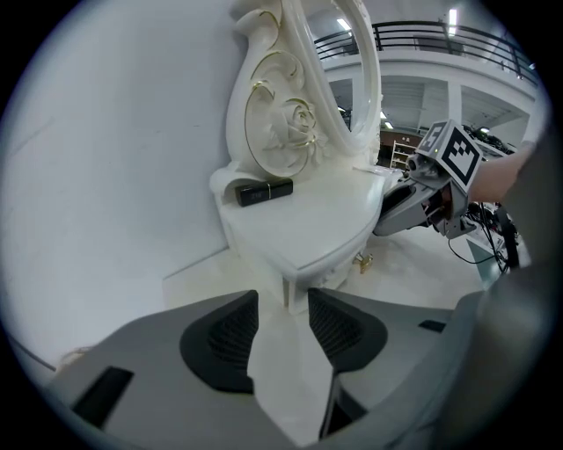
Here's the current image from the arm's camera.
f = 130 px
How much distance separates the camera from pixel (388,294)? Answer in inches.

5.6 in from the camera.

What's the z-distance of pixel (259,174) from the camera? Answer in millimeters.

Somewhere near 160 mm.

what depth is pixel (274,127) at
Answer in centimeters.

Pixel (274,127) sits about 14.5 cm away.

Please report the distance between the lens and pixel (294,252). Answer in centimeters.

Estimated at 8.3 cm.

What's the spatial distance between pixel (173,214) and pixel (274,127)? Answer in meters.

I get 0.168 m.

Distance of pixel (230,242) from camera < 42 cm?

Yes

